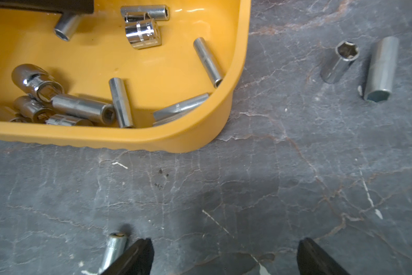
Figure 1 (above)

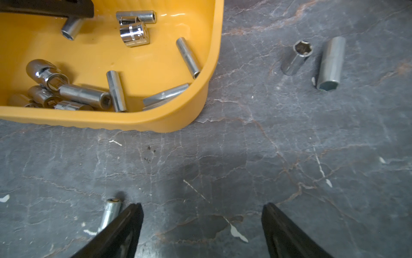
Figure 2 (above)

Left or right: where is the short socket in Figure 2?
Left
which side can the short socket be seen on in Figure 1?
Left
